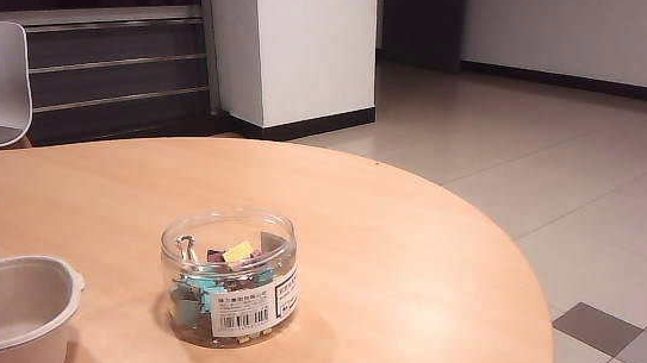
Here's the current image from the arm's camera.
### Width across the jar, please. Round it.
0.09 metres.

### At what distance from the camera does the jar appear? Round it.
0.36 metres.

